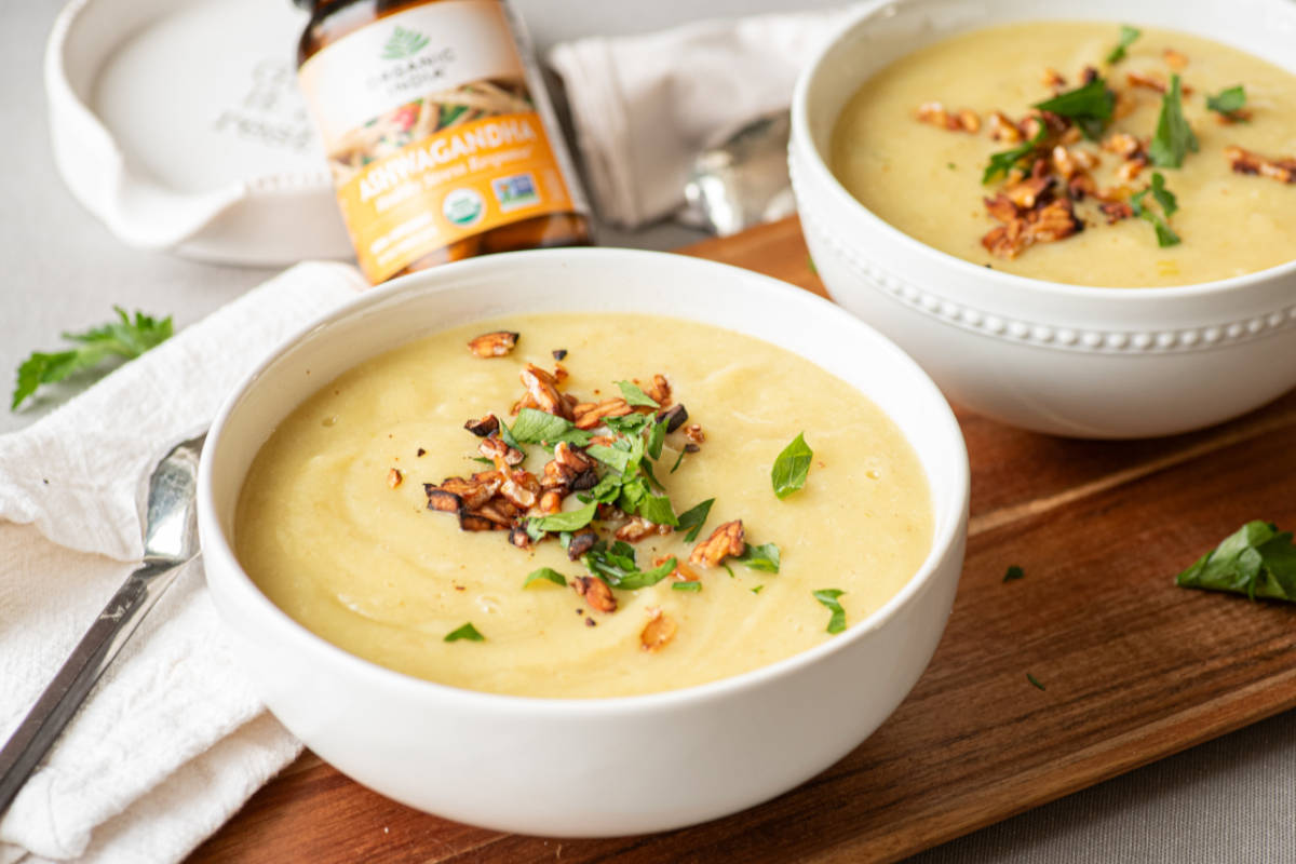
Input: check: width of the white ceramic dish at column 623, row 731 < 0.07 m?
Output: Nope
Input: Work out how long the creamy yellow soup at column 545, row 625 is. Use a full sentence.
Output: The overall length of the creamy yellow soup at column 545, row 625 works out to 0.143 m.
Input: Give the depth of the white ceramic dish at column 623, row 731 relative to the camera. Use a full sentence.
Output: The image puts the white ceramic dish at column 623, row 731 at a depth of 0.375 m.
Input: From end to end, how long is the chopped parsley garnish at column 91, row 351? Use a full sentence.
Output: Tip to tip, the chopped parsley garnish at column 91, row 351 measures about 0.047 m.
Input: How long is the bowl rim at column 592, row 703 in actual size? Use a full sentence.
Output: Measured end to end, the bowl rim at column 592, row 703 is approximately 0.148 m.
